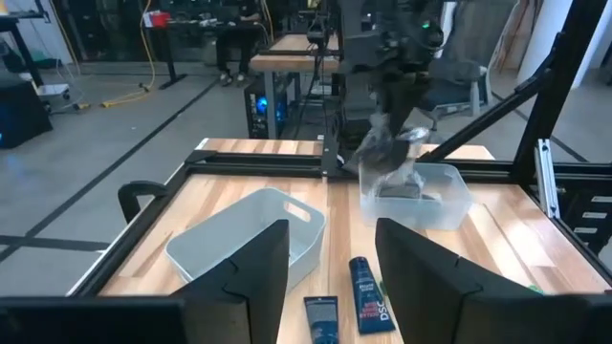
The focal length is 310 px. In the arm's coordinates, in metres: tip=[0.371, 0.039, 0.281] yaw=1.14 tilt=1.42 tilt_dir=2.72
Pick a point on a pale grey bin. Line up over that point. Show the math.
Pale grey bin: pixel (207, 244)
Where the gripper would land: below the image
Offset right in the image ≈ -0.168 m
Offset up in the image ≈ 0.270 m
Image right, in the arm's axes = (cos(yaw), sin(yaw)) = (cos(1.14), sin(1.14)) = (0.418, 0.909)
Image up, in the arm's axes = (-sin(yaw), cos(yaw)) = (-0.909, 0.418)
Move = offset right * image right + offset up * image up = -0.168 * (0.418, 0.909) + 0.270 * (-0.909, 0.418) = (-0.316, -0.040) m
Target = tip + move = (0.371, 0.039) + (-0.316, -0.040) = (0.055, -0.001) m
Length of the move = sqrt((-0.316)^2 + (-0.040)^2) = 0.319 m
Lined up before the move (within 0.02 m)? 0.319 >= 0.02, so no
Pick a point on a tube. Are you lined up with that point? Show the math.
Tube: pixel (321, 306)
Where the gripper would land: below the image
Offset right in the image ≈ 0.000 m
Offset up in the image ≈ 0.186 m
Image right, in the arm's axes = (cos(yaw), sin(yaw)) = (cos(1.14), sin(1.14)) = (0.418, 0.909)
Image up, in the arm's axes = (-sin(yaw), cos(yaw)) = (-0.909, 0.418)
Move = offset right * image right + offset up * image up = 0.000 * (0.418, 0.909) + 0.186 * (-0.909, 0.418) = (-0.169, 0.078) m
Target = tip + move = (0.371, 0.039) + (-0.169, 0.078) = (0.202, 0.117) m
Length of the move = sqrt((-0.169)^2 + 0.078^2) = 0.186 m
Lined up (within 0.02 m)? 0.186 >= 0.02, so no
